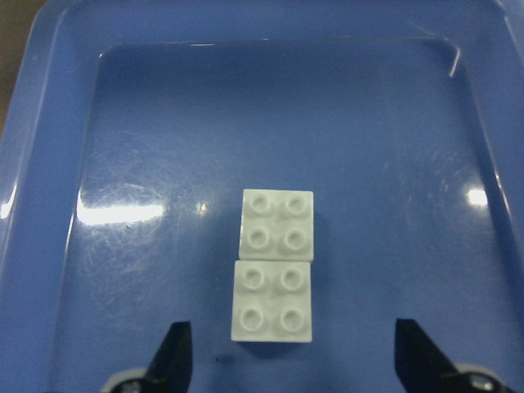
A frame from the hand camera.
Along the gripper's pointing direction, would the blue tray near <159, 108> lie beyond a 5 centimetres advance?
yes
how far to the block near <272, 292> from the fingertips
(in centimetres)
2.1 centimetres
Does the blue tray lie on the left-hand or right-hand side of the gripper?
left
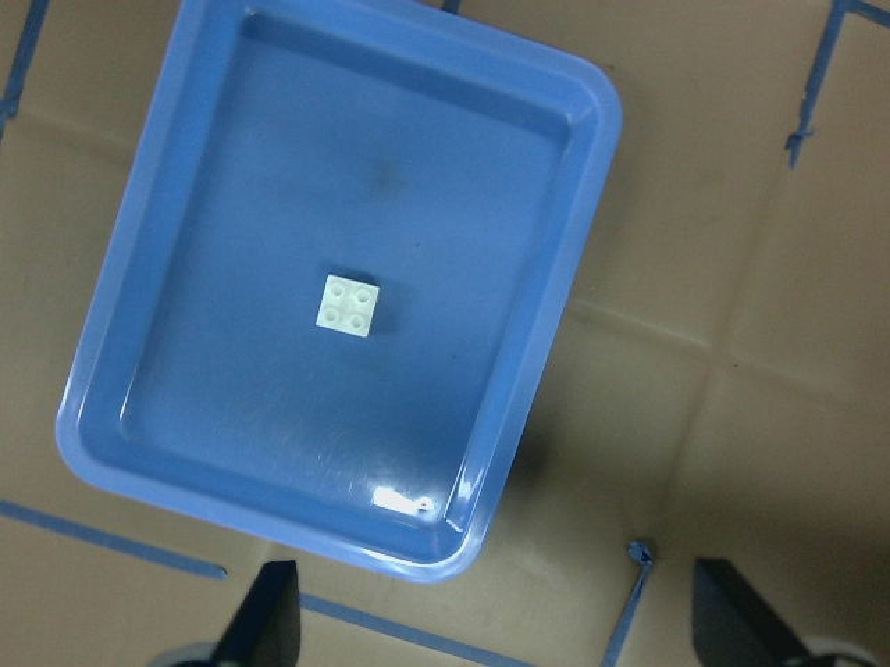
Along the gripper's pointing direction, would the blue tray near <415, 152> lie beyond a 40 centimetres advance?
no
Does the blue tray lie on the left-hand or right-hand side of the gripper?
left
